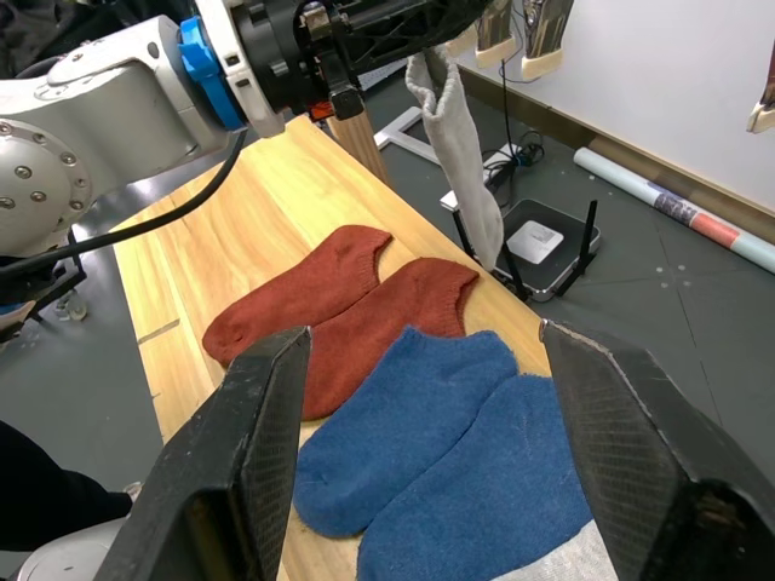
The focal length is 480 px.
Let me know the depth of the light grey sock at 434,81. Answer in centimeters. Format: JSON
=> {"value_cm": 25.7}
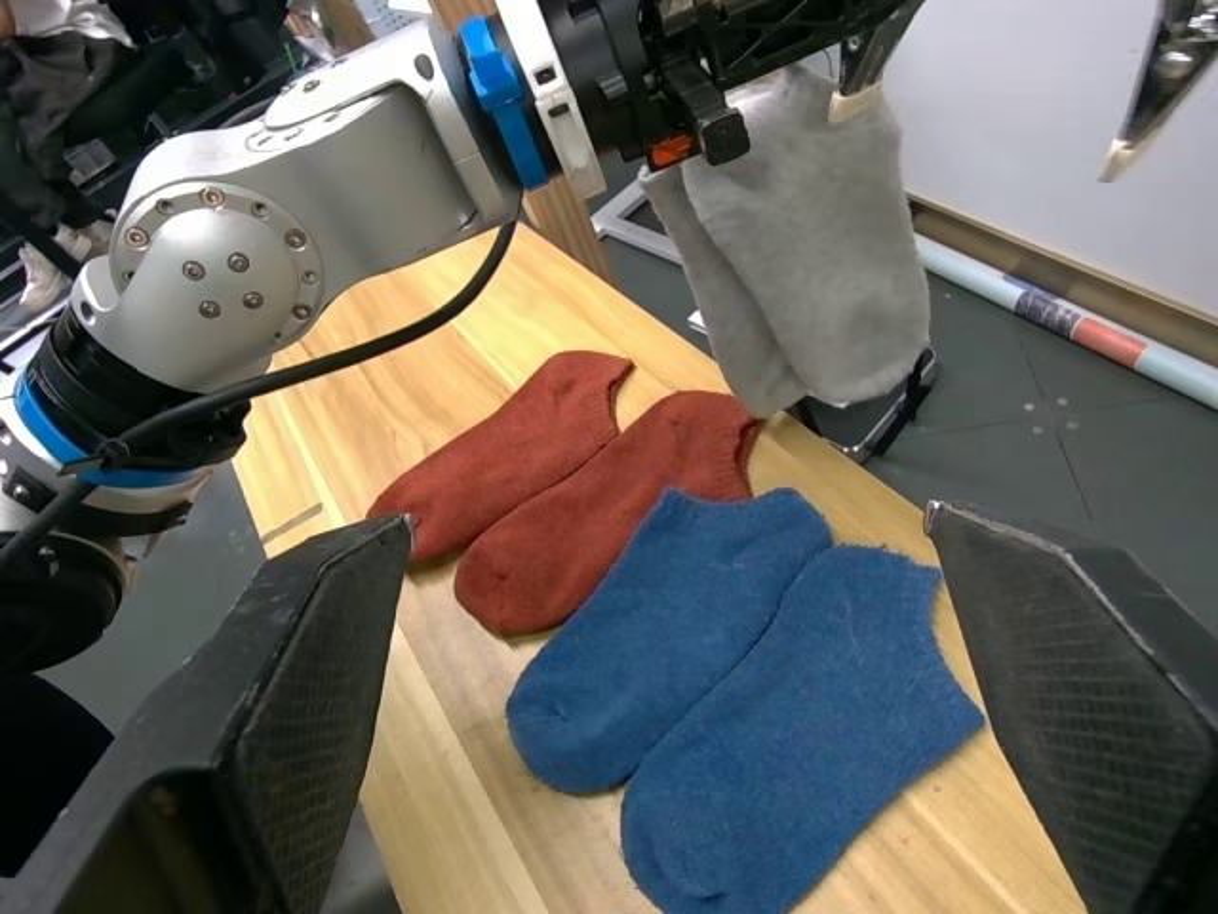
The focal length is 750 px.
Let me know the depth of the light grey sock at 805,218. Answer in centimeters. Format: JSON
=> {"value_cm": 30.5}
